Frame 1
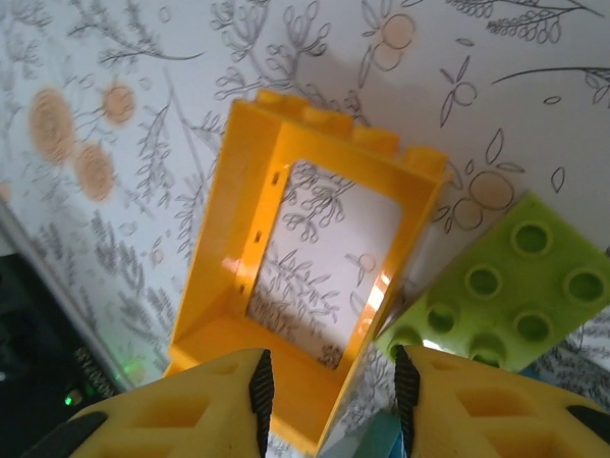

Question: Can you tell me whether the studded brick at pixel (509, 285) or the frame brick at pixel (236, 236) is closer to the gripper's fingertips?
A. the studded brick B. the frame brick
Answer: A

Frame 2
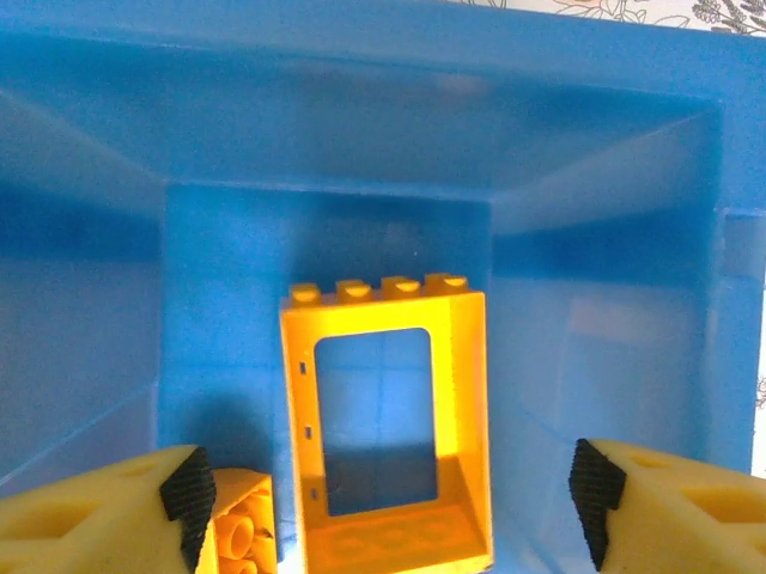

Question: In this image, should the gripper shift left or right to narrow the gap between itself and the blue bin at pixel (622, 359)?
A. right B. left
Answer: A

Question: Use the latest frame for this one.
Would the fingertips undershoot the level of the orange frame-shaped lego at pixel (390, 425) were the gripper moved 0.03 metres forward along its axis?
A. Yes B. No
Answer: A

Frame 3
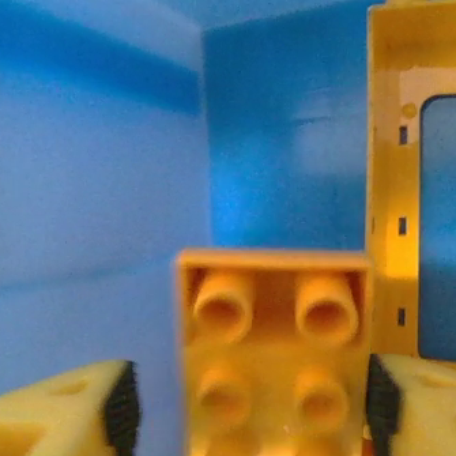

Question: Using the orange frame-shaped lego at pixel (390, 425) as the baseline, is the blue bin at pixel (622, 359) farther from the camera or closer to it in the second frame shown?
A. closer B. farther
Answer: A

